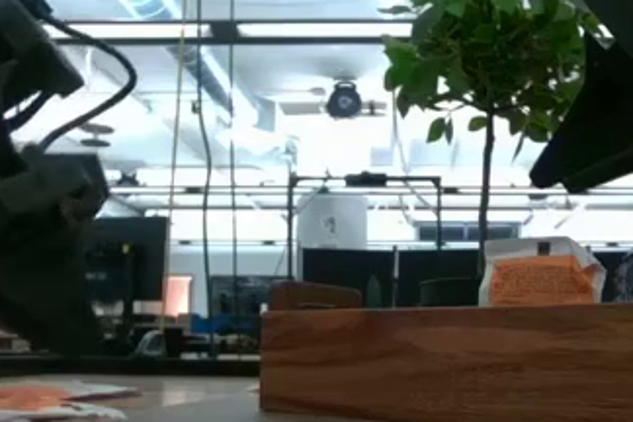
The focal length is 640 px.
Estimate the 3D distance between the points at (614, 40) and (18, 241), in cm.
33.6
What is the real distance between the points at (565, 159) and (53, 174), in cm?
27.8
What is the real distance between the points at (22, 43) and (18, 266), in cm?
13.5
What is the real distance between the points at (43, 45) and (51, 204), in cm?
11.5
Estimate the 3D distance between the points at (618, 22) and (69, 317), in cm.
35.1
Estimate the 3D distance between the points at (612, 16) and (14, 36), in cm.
34.7
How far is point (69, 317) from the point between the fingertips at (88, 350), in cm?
3.7
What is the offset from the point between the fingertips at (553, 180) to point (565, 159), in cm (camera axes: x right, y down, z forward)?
-0.3, -0.5, -3.8
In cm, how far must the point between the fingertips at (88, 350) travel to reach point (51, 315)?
4.4
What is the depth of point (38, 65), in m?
0.397
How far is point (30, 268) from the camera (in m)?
0.387
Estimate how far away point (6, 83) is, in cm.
39.3
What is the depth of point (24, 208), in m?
0.338
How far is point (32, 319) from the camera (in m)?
0.428
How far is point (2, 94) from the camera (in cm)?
39.7
